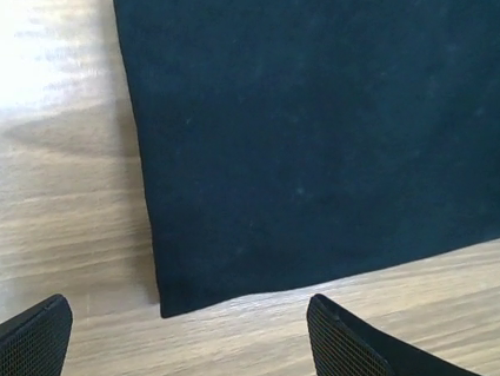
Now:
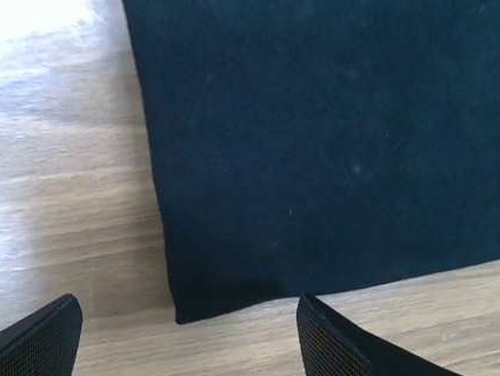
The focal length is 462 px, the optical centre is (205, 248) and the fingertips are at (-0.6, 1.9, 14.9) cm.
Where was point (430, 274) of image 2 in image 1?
[360, 274]
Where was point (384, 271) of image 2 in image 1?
[325, 272]
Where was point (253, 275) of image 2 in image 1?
[223, 276]
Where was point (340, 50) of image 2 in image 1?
[284, 100]
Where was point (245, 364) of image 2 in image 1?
[216, 356]
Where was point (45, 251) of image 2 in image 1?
[50, 259]
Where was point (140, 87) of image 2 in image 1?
[136, 127]
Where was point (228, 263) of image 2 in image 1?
[203, 267]
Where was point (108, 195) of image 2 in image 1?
[105, 212]
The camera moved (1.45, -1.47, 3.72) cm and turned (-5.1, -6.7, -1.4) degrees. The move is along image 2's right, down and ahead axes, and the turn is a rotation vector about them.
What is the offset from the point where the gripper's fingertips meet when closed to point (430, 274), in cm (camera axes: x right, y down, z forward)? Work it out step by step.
In image 1: (360, 274)
Lens distortion: small
Without the rotation = (360, 274) rotated by (5.1, 6.7, 1.4) degrees = (422, 238)
Shift in y = 238 - 274 = -36 px
Pixels from centre = 238 - 248 = -10 px
Depth = (focal length * move down - pixels from centre * move ahead) / shift = (462 * (-1.47) - (-10) * 3.72) / (-36) = (-679.14 - (-37.2)) / (-36) = -641.94 / (-36) = 17.8 cm
Right of the camera = (x - centre x) * depth / focal length = (430 - 205) * 17.8 / 462 = 8.7 cm
Down from the camera = (y - centre y) * depth / focal length = (274 - 248) * 17.8 / 462 = 1.0 cm
Offset = (right, down, depth) - fingertips = (8.7, 1.0, 17.8) - (-0.6, 1.9, 14.9) = (9.3, -0.9, 2.9) cm
Between the fingers? no
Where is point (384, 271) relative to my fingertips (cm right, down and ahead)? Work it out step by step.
In image 1: (325, 272)
Lens distortion: small
Without the rotation = (325, 272) rotated by (5.1, 6.7, 1.4) degrees = (384, 235)
Shift in y = 235 - 271 = -36 px
Pixels from centre = 235 - 248 = -13 px
Depth = (focal length * move down - pixels from centre * move ahead) / shift = (462 * (-1.47) - (-13) * 3.72) / (-36) = (-679.14 - (-48.36)) / (-36) = -630.78 / (-36) = 17.5 cm
Right of the camera = (x - centre x) * depth / focal length = (384 - 205) * 17.5 / 462 = 6.8 cm
Down from the camera = (y - centre y) * depth / focal length = (271 - 248) * 17.5 / 462 = 0.9 cm
Offset = (right, down, depth) - fingertips = (6.8, 0.9, 17.5) - (-0.6, 1.9, 14.9) = (7.4, -1.0, 2.6) cm
Between the fingers? no
